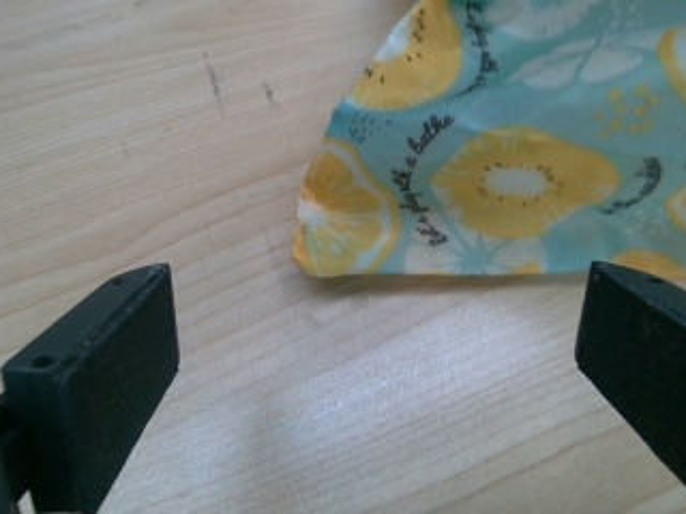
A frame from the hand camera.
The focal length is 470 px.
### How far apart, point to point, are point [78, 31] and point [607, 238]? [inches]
That's roughly 9.9 inches.

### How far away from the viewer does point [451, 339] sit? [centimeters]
It's roughly 14.1 centimeters from the lens.

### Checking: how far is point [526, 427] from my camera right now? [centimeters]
Close to 12.9 centimeters.

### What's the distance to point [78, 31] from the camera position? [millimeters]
Depth: 224 millimeters.

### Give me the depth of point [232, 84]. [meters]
Looks like 0.199 meters.

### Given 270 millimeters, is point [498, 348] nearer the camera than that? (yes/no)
yes

